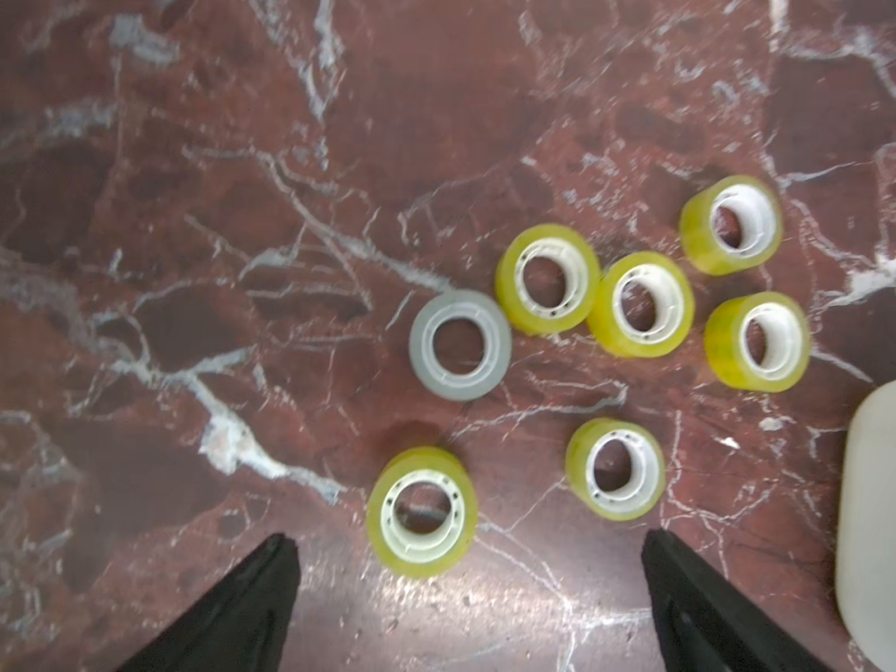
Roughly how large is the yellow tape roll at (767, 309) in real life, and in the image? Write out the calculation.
Real size ≈ 4.5 cm
Edges: (757, 294), (757, 390)
Size in the image = 390 − 294 = 96 px
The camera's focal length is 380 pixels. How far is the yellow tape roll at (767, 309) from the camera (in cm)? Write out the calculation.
Distance from the camera = focal length × real size ÷ size in the image = 380 × 4.5 ÷ 96 = 17.8 cm
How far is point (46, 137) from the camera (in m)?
0.169
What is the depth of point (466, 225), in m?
0.191
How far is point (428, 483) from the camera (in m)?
0.181
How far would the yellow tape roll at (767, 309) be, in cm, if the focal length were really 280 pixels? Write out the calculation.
Distance from the camera = focal length × real size ÷ size in the image = 280 × 4.5 ÷ 96 = 13.1 cm
